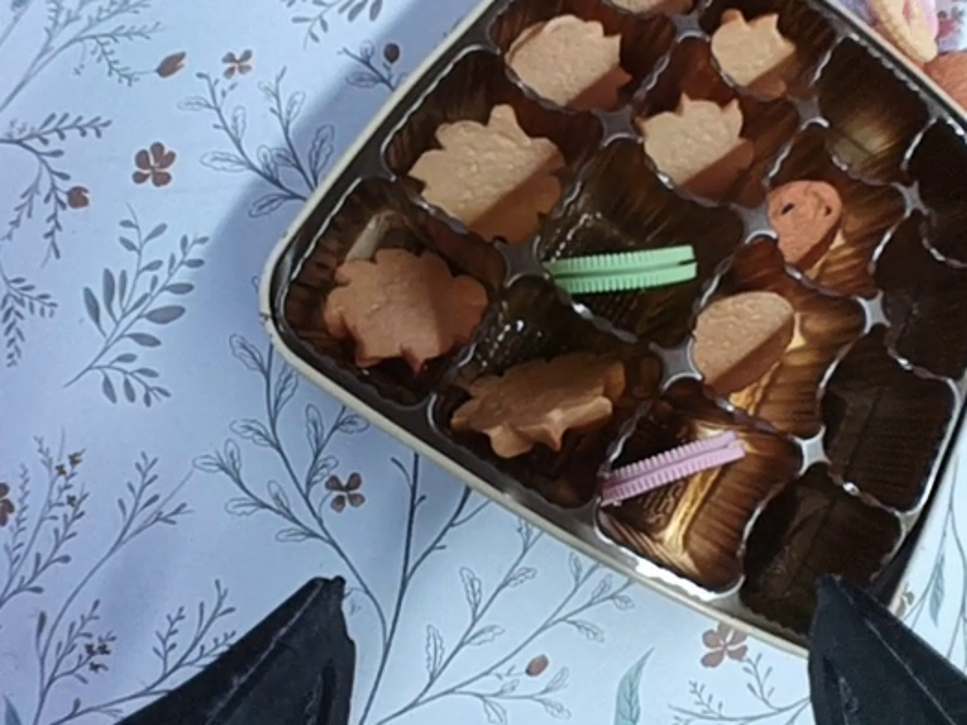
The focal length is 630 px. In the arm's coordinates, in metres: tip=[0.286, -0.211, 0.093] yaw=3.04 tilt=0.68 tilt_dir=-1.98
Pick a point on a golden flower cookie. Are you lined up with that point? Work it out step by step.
Golden flower cookie: at (492, 176)
Where the gripper would land if lowered vertically: (509, 530)
Offset right in the image ≈ -0.011 m
Offset up in the image ≈ 0.095 m
Image right, in the arm's axes = (cos(yaw), sin(yaw)) = (cos(3.04), sin(3.04)) = (-0.995, 0.101)
Image up, in the arm's axes = (-sin(yaw), cos(yaw)) = (-0.101, -0.995)
Move = offset right × image right + offset up × image up = -0.011 × (-0.995, 0.101) + 0.095 × (-0.101, -0.995) = (0.001, -0.096) m
Target = tip + move = (0.286, -0.211) + (0.001, -0.096) = (0.287, -0.307) m
Length of the move = √(0.001² + (-0.096)²) = 0.096 m
Lined up (within 0.02 m)? 0.096 ≥ 0.02, so no
